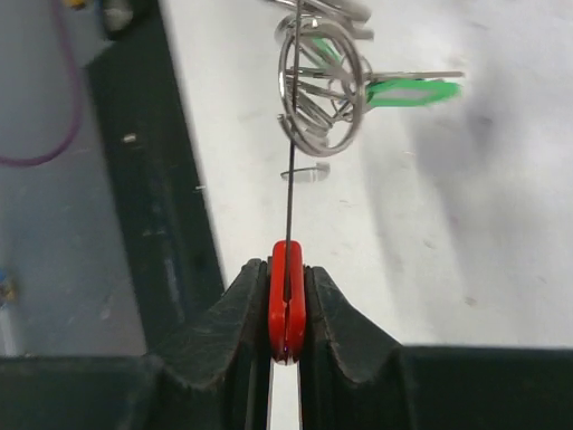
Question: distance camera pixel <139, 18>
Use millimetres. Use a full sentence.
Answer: Looking through the camera, pixel <139, 18> is about 404 mm away.

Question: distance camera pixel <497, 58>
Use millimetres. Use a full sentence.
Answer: Looking through the camera, pixel <497, 58> is about 231 mm away.

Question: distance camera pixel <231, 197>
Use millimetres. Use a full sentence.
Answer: Looking through the camera, pixel <231, 197> is about 369 mm away.

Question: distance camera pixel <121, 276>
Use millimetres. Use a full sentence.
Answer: Looking through the camera, pixel <121, 276> is about 488 mm away.

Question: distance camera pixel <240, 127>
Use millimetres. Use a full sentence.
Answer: Looking through the camera, pixel <240, 127> is about 351 mm away.

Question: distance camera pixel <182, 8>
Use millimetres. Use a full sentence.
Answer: Looking through the camera, pixel <182, 8> is about 374 mm away.

